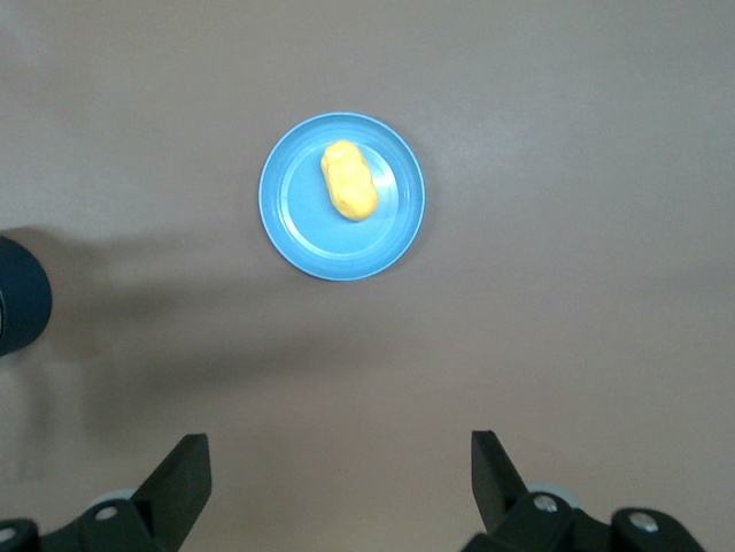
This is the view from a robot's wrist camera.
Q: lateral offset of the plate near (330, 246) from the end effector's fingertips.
left 3.5 centimeters
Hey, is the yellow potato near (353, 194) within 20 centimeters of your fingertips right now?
nope
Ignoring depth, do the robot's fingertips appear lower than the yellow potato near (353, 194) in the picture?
yep
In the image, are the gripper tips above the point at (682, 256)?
nope
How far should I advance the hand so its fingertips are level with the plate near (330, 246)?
39.8 centimeters
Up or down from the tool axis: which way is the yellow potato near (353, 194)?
up
